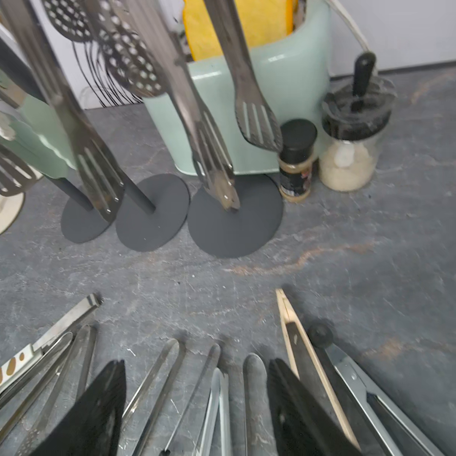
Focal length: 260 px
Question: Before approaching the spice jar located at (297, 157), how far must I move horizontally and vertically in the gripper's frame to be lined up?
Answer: 0.107 m to the right; 0.029 m up

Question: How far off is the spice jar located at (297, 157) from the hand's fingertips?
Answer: around 0.238 m

